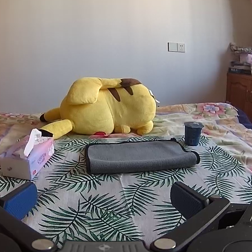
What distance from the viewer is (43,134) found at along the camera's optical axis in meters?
0.618

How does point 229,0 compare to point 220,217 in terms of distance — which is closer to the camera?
point 220,217

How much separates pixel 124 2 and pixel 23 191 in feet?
5.714

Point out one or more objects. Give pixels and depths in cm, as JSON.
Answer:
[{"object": "towel", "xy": [140, 156], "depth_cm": 51.6}]

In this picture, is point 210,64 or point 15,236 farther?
point 210,64

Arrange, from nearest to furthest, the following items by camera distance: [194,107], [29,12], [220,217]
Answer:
[220,217] < [194,107] < [29,12]

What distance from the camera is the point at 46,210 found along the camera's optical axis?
0.998 ft

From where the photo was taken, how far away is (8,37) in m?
1.413

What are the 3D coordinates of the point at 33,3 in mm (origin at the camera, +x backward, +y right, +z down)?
(-1365, -734, -1025)

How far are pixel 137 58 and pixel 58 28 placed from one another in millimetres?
691

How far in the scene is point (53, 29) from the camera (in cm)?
146.8

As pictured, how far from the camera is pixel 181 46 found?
1663mm

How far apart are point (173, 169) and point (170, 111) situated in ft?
1.960

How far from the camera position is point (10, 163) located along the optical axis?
0.395 meters

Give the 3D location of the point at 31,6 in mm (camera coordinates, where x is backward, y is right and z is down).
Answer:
(-1370, -743, -1006)

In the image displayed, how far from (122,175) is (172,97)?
1.452 m

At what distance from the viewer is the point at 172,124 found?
0.880m

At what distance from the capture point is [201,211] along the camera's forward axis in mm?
81
